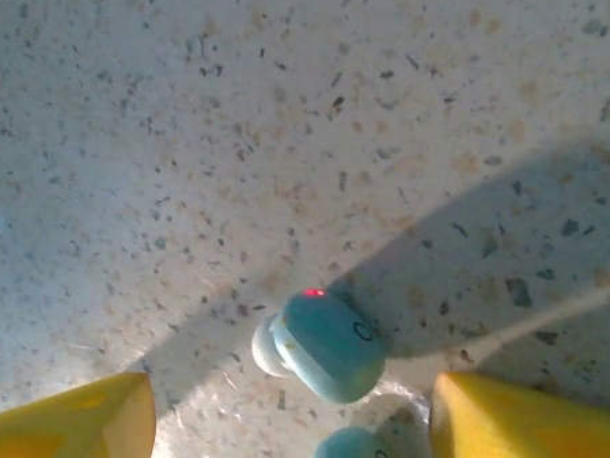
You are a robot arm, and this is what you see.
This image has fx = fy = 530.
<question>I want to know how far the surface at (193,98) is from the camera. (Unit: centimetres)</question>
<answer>It's 11.8 cm away.</answer>
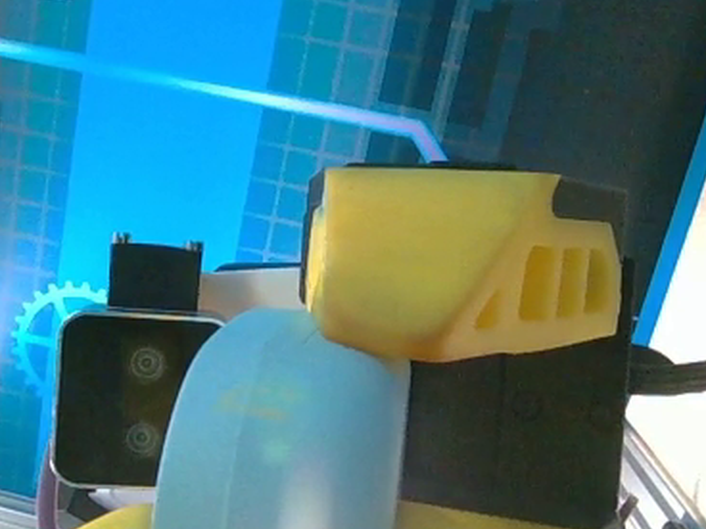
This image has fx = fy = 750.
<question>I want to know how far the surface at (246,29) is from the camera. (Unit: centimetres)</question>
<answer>It's 73.7 cm away.</answer>
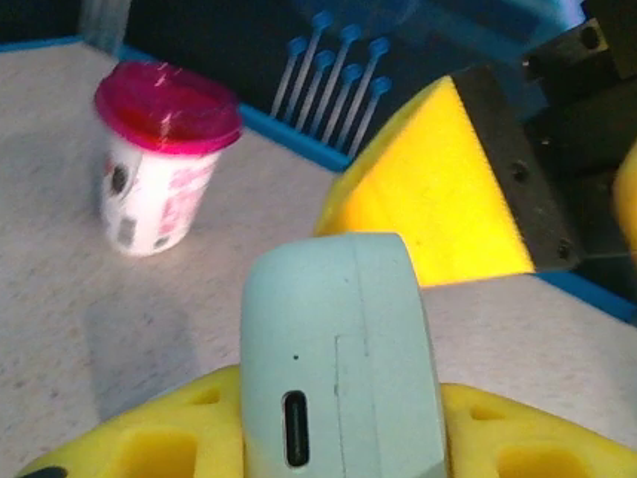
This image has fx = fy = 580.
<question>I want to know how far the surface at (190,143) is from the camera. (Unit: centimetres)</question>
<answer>It's 35.3 cm away.</answer>
